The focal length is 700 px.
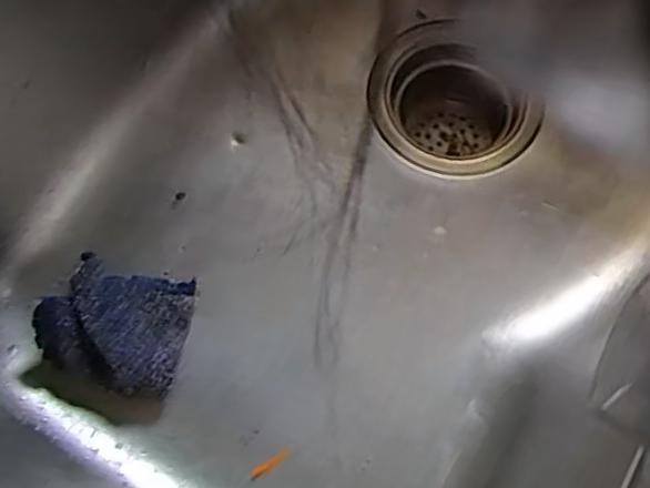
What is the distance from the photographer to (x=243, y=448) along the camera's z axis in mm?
364

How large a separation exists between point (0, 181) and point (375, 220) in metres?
0.204

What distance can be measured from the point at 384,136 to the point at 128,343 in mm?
197

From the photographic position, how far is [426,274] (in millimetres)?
402

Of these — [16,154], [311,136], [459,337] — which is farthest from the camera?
[311,136]

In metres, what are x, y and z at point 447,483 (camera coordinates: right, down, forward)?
(0.061, 0.118, 0.344)

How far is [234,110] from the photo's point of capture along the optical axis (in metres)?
0.427

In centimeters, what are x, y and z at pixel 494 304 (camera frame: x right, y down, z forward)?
(9.5, 3.4, 39.1)

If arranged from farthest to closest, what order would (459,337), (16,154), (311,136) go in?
1. (311,136)
2. (459,337)
3. (16,154)

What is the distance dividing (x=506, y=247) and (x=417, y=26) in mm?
159

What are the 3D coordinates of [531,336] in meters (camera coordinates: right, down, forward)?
(0.112, 0.050, 0.376)

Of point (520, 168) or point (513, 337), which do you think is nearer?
point (513, 337)

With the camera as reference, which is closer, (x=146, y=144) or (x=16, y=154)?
(x=16, y=154)

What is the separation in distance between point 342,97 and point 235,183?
88mm

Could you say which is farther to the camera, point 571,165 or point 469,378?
point 571,165

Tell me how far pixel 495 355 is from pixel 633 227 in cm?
10.7

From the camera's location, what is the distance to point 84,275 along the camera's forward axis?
1.219ft

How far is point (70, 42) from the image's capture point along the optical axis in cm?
34.3

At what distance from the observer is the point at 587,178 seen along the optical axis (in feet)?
1.348

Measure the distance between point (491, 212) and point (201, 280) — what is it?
17.5 cm

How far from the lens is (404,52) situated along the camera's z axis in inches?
17.84

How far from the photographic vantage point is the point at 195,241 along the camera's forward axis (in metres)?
0.403

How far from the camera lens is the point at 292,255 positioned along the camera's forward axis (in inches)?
16.01
